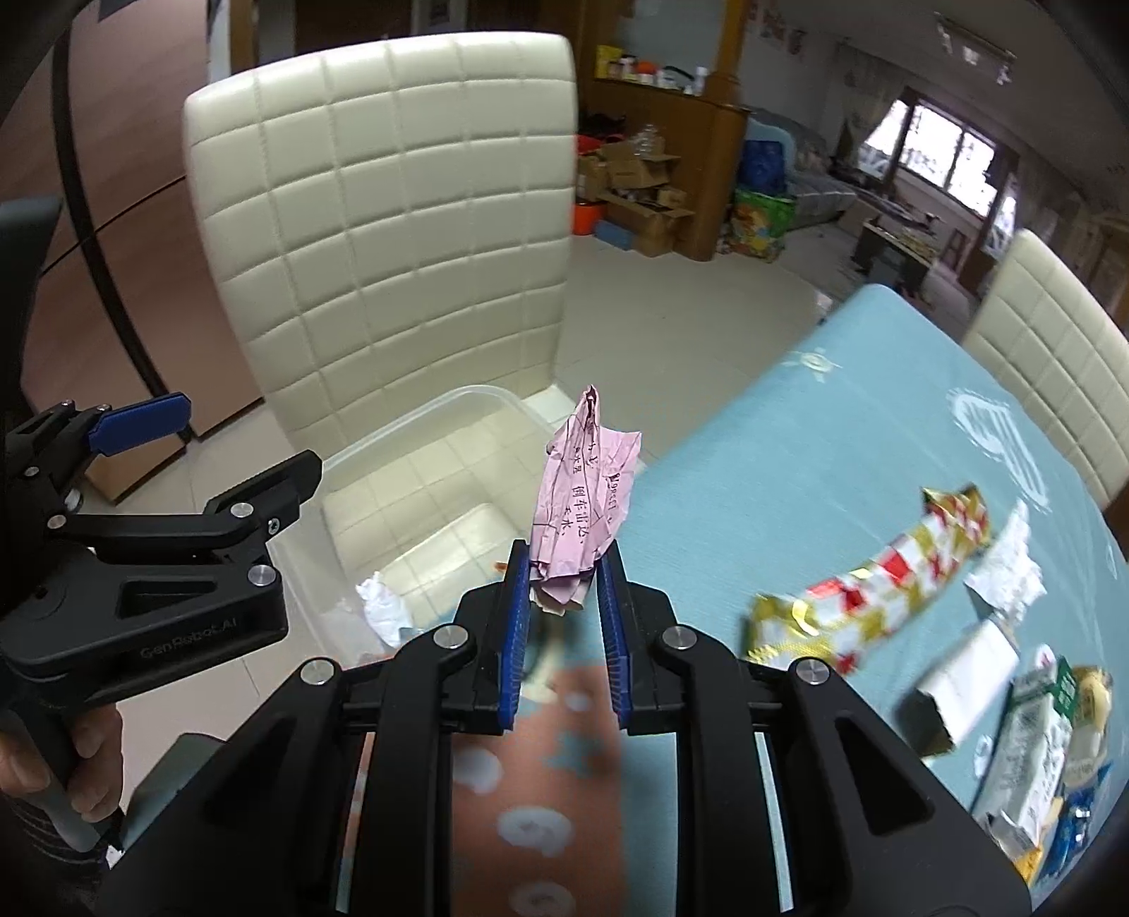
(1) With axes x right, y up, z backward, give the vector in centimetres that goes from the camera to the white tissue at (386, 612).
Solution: (-18.1, -16.3, -39.9)
